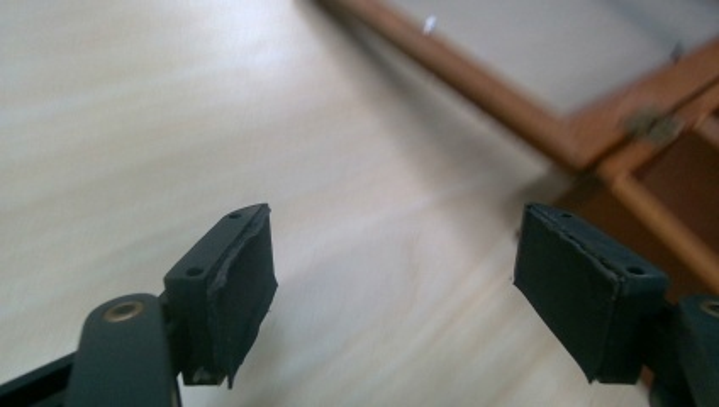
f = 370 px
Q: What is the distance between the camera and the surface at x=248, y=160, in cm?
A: About 15.7 cm.
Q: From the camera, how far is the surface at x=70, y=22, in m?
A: 0.176 m from the camera.
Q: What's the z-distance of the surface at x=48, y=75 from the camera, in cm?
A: About 15.9 cm.
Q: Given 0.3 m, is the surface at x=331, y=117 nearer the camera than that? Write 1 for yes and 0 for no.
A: 1
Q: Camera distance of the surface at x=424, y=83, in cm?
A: Depth: 20.5 cm.
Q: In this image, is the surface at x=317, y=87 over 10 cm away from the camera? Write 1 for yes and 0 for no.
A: 1
